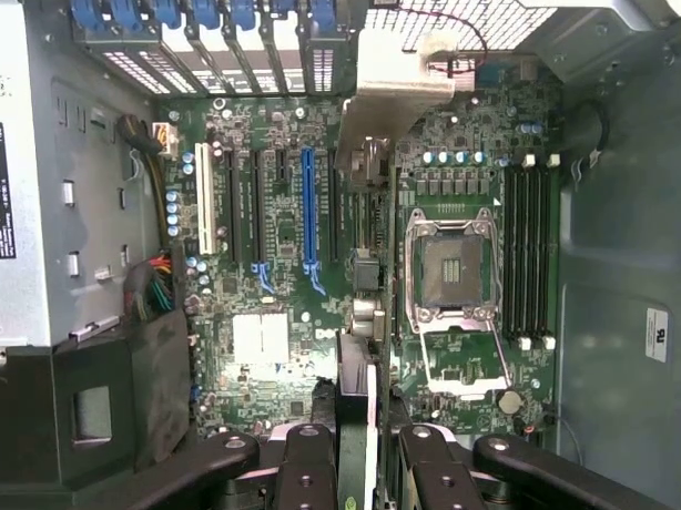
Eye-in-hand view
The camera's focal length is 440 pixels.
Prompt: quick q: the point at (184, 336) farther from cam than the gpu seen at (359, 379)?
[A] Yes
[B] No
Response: A

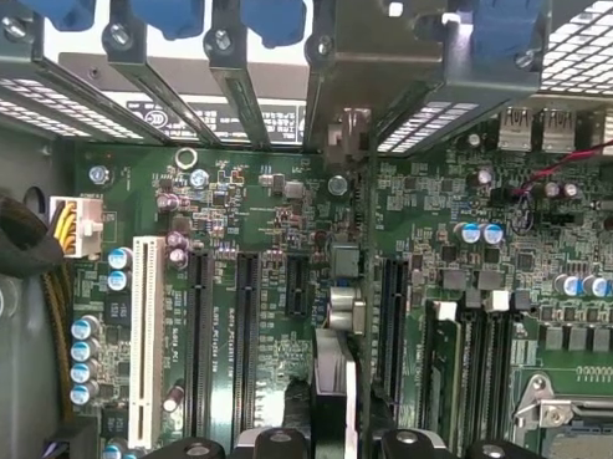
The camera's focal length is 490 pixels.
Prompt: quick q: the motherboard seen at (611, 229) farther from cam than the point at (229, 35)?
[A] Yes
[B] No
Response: A

